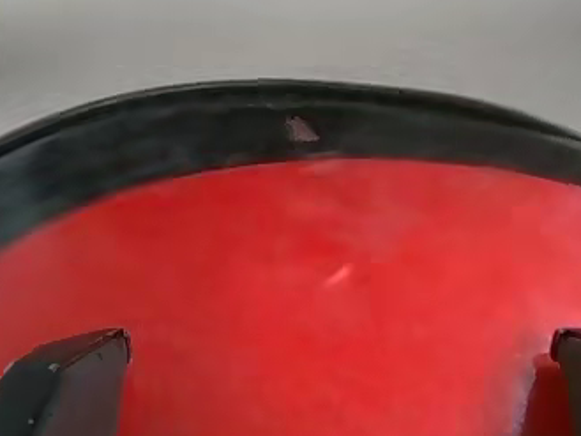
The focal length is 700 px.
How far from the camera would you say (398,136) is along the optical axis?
0.508ft

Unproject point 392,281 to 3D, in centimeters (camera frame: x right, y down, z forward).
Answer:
(1.8, 1.1, 12.3)

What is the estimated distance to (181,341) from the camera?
115 mm

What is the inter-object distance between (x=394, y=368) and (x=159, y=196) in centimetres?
6.1

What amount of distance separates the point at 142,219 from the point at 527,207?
0.075 metres

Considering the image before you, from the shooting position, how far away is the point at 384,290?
0.121 meters

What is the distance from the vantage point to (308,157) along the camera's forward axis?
150 millimetres

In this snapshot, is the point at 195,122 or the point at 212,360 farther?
the point at 195,122

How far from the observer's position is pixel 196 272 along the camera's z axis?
0.415 ft

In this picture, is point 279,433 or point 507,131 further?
point 507,131

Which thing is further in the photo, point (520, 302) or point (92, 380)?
point (520, 302)

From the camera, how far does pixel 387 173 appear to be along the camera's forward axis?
0.145 meters

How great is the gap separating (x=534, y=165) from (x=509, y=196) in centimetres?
1.2

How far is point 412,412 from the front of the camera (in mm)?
104

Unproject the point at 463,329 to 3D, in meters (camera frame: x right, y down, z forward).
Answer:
(0.029, 0.019, 0.115)

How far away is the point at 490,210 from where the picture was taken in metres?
0.136

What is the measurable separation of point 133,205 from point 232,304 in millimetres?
34

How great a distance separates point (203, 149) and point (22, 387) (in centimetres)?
8.6

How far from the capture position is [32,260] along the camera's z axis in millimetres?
130

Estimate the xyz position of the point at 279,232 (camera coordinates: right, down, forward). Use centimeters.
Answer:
(-0.2, 0.3, 13.4)
